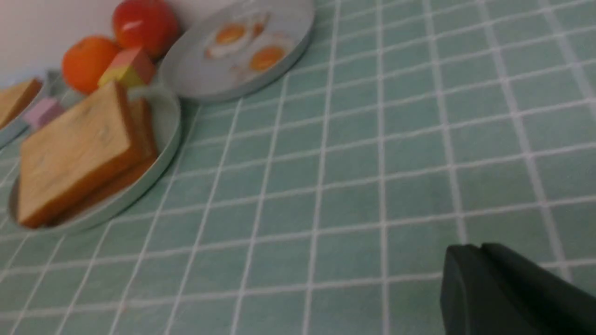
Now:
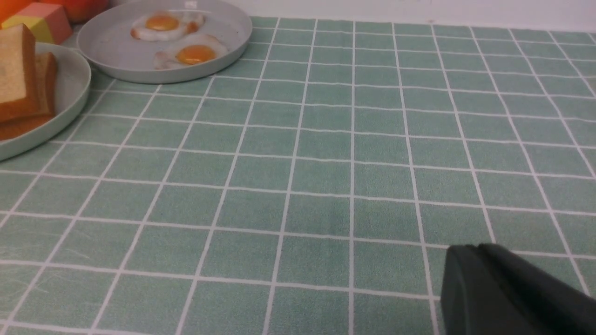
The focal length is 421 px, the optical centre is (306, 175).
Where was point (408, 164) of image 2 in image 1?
[508, 113]
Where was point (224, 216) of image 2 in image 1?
[323, 218]
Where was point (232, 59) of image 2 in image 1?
[299, 51]
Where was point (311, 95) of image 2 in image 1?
[387, 63]
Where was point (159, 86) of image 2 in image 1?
[241, 99]
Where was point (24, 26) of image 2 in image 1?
[115, 79]
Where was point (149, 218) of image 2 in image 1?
[256, 235]
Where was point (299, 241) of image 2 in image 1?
[403, 229]
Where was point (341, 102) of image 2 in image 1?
[421, 61]
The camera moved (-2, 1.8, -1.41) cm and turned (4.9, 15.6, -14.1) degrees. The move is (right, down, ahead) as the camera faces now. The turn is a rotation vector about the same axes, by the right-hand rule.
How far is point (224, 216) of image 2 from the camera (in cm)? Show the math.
Same point in image 1: (323, 218)
Lens distortion: small
With the camera's turn undone = (323, 218) rotated by (-4.9, -15.6, 14.1) degrees = (191, 245)
Parallax in x = 191 - 224 = -33 px
Pixels from centre = 191 - 306 = -115 px
Depth = (focal length * move right - pixels from centre * move ahead) / parallax = (421 * (-2) - (-115) * (-1.41)) / (-33) = (-842 - 162.15) / (-33) = -1004.15 / (-33) = 30.4 cm
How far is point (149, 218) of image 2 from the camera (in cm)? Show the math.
Same point in image 1: (256, 235)
Lens distortion: small
With the camera's turn undone = (256, 235) rotated by (-4.9, -15.6, 14.1) degrees = (112, 248)
Parallax in x = 112 - 149 = -37 px
Pixels from centre = 112 - 306 = -194 px
Depth = (focal length * move right - pixels from centre * move ahead) / parallax = (421 * (-2) - (-194) * (-1.41)) / (-37) = (-842 - 273.54) / (-37) = -1115.54 / (-37) = 30.1 cm
